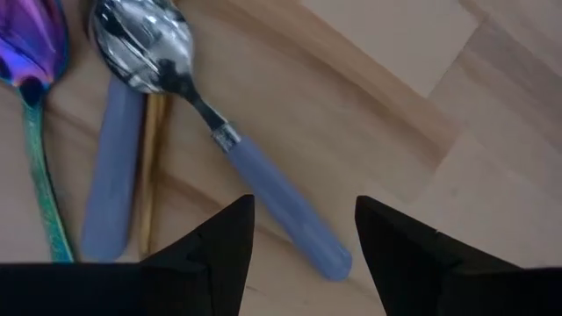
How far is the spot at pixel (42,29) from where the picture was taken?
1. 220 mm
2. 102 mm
2. 102 mm
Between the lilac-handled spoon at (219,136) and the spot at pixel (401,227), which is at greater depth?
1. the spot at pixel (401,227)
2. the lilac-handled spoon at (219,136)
2. the lilac-handled spoon at (219,136)
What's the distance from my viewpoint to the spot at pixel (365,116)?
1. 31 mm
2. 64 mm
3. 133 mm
3. 133 mm
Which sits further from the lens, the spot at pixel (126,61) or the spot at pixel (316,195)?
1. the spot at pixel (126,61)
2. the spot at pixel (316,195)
2. the spot at pixel (316,195)
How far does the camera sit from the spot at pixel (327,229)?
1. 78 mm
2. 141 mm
2. 141 mm
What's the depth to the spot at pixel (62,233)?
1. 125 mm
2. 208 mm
1. 125 mm
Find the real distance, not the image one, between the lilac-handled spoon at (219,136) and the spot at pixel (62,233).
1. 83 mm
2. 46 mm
1. 83 mm
